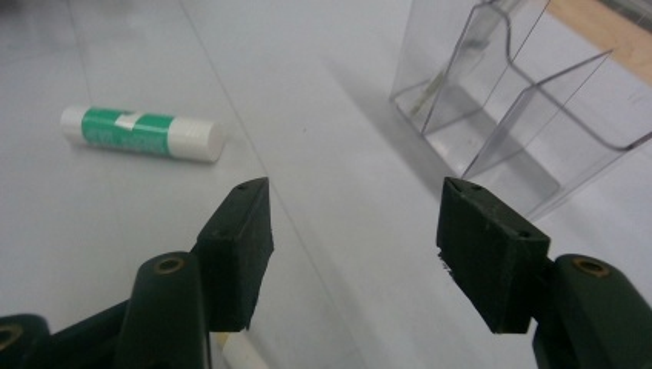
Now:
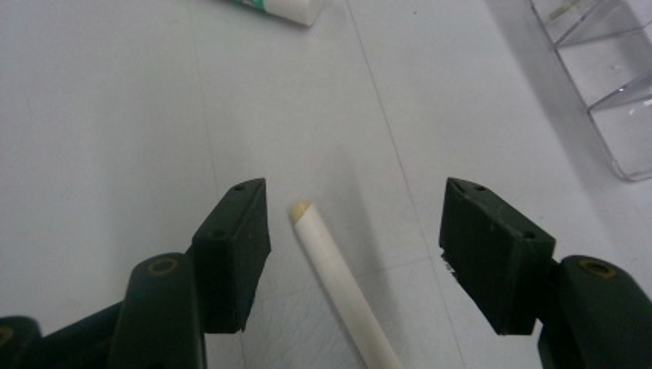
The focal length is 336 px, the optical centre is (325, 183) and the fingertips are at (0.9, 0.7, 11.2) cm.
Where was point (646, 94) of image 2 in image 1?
[499, 158]
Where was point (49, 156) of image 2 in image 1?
out of view
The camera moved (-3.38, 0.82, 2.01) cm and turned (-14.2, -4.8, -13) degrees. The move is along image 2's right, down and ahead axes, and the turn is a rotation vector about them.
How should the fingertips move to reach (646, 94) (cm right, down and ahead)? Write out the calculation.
In image 1: (499, 158)
Lens distortion: small
Without the rotation = (499, 158) rotated by (14.2, 4.8, 13) degrees = (555, 116)
Disparity in x = 555 − 646 = -91 px
Pixels from centre = 555 − 325 = 230 px
Depth = (focal length × move right − pixels from centre × move ahead) ÷ disparity = (336 × (-3.38) − 230 × 2.01) ÷ (-91) = (-1135.68 − 462.3) ÷ (-91) = -1597.98 ÷ (-91) = 17.6 cm
Right of the camera ≈ 17.0 cm
Down from the camera ≈ -4.7 cm
Offset = (right, down, depth) − fingertips = (17.0, -4.7, 17.6) − (0.9, 0.7, 11.2) = (16.1, -5.4, 6.4) cm
Would the fingertips close on that exact spot? no
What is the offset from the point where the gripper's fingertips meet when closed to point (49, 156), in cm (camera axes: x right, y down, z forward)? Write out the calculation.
In image 1: out of view, so can't triangulate
Estimated depth ≈ 16.8 cm
Right of the camera ≈ -14.0 cm
Down from the camera ≈ -1.4 cm
Offset = (right, down, depth) − fingertips = (-14.0, -1.4, 16.8) − (0.9, 0.7, 11.2) = (-14.9, -2.1, 5.6) cm
Would the fingertips close on that exact spot? no
